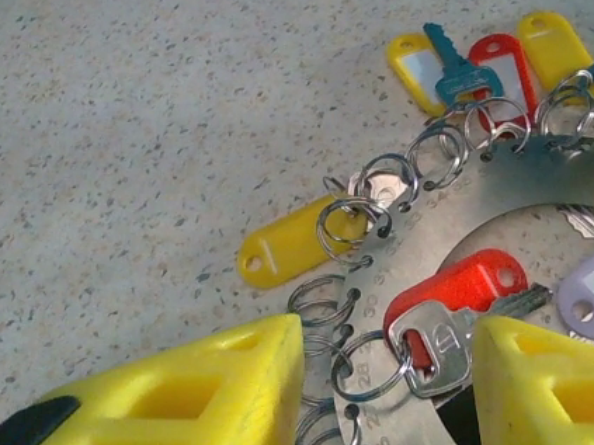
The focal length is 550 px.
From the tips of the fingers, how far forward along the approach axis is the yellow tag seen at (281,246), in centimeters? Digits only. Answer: 8.4
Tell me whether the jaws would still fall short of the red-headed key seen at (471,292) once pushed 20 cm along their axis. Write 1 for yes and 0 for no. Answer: 0
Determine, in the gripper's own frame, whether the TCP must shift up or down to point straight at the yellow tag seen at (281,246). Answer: down
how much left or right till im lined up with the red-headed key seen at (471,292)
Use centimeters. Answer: right 2.6
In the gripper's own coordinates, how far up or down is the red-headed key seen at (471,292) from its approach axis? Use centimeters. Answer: down 4.5
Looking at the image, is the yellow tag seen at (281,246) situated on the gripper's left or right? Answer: left
